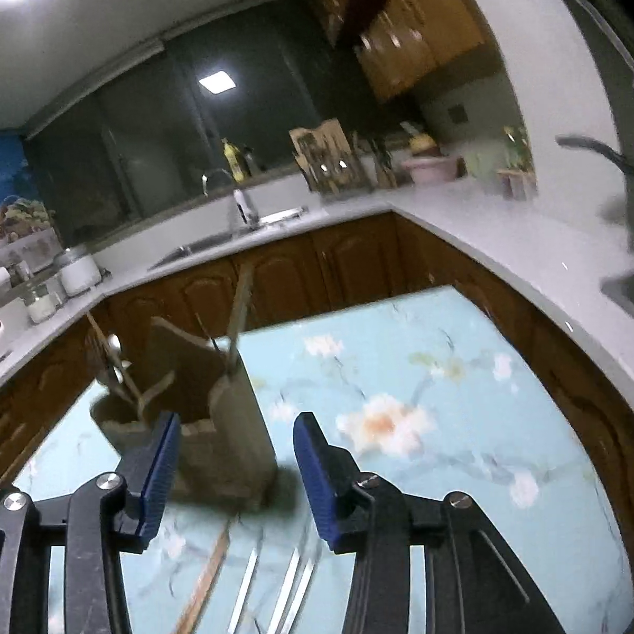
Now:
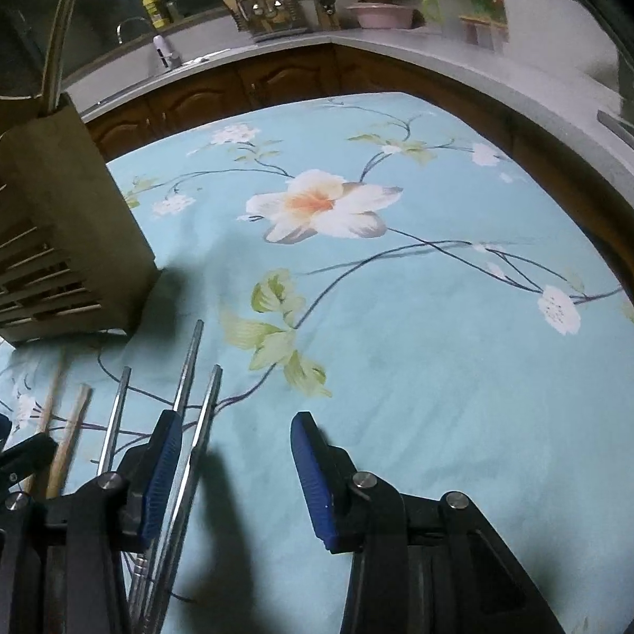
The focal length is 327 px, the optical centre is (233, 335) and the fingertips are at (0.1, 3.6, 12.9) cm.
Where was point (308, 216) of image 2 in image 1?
[377, 438]
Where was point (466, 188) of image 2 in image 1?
[484, 404]
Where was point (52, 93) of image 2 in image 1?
[233, 354]
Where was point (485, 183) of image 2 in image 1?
[498, 397]
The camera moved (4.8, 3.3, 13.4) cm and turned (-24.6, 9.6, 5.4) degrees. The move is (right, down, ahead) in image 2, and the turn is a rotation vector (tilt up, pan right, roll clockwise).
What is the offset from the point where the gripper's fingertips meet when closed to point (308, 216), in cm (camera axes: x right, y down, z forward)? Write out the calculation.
In image 1: (377, 438)
Lens distortion: too large to triangulate
Depth ≈ 20.5 cm
Right of the camera ≈ 5.0 cm
Down from the camera ≈ -8.0 cm
Offset = (right, down, depth) - fingertips = (5.0, -8.0, 20.5) - (0.1, 3.6, 12.9) = (4.9, -11.6, 7.6) cm
Between the fingers? no
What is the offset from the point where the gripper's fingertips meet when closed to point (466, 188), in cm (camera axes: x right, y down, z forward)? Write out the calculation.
In image 1: (484, 404)
Lens distortion: too large to triangulate
Depth ≈ 17.3 cm
Right of the camera ≈ 16.9 cm
Down from the camera ≈ -10.6 cm
Offset = (right, down, depth) - fingertips = (16.9, -10.6, 17.3) - (0.1, 3.6, 12.9) = (16.8, -14.2, 4.4) cm
Between the fingers? no
